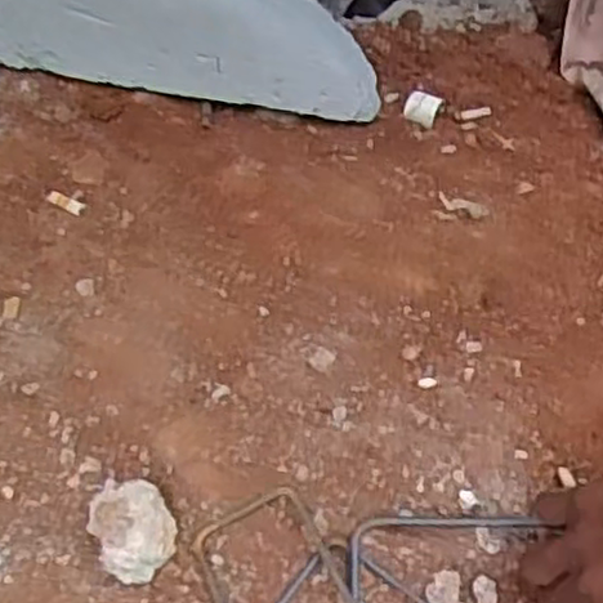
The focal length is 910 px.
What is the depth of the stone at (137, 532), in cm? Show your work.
Edges: (131, 479), (131, 586)
Actual size ~ 6.2 cm
Size in the image = 586 - 479 = 107 px
Depth = focal length * actual size / size in the image = 910 * 6.2 / 107 = 52.7 cm
